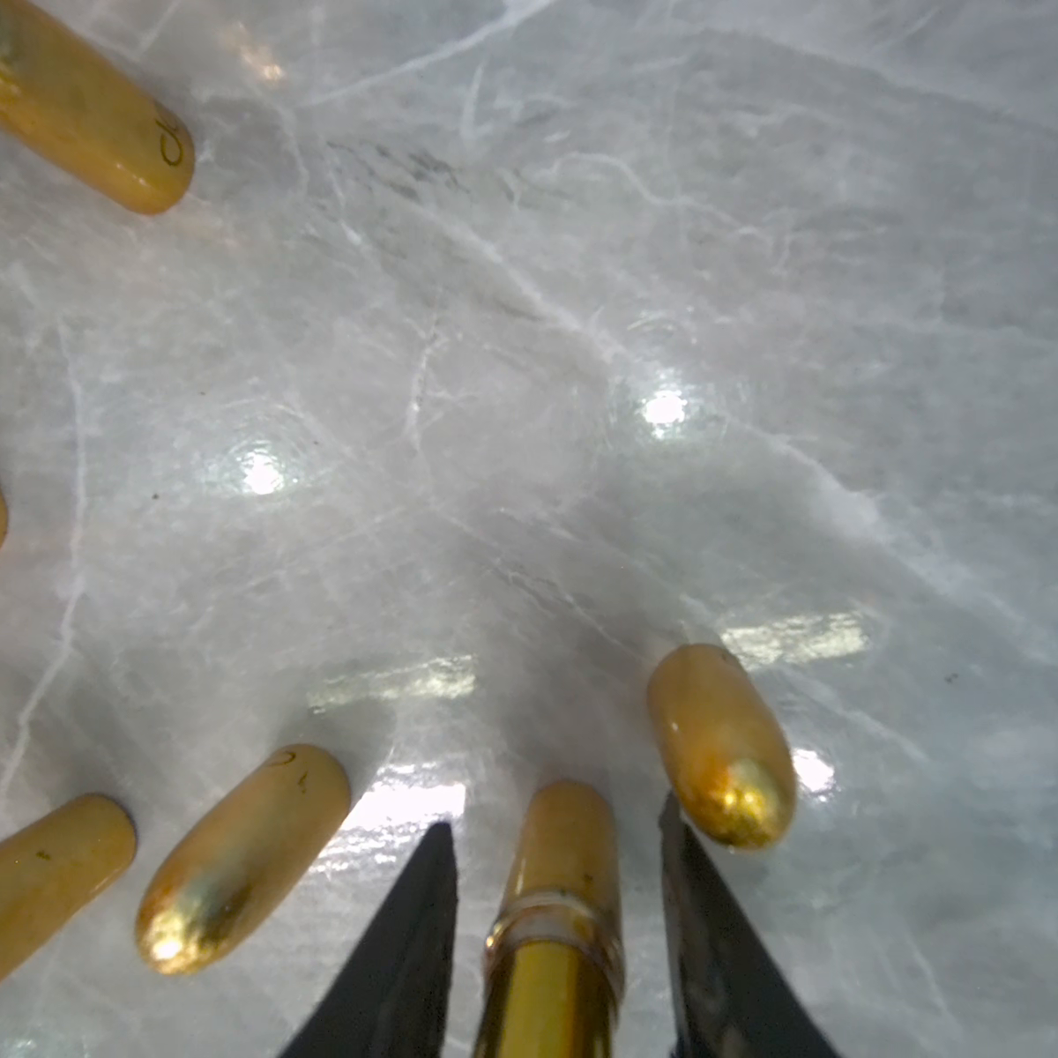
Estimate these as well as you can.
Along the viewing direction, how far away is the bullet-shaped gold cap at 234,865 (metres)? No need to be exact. 0.09
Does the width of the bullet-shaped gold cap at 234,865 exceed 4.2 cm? no
